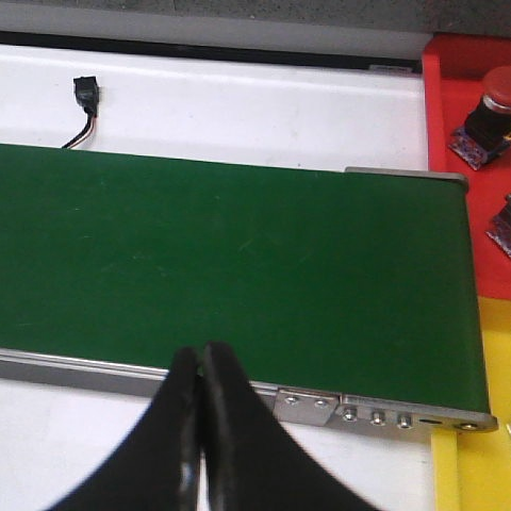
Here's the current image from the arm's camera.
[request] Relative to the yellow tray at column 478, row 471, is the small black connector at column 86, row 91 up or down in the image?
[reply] up
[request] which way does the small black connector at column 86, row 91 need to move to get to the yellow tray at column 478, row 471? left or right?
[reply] right
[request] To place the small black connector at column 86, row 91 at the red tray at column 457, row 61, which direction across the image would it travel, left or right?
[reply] right
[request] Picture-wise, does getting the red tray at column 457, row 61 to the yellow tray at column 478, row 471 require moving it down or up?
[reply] down
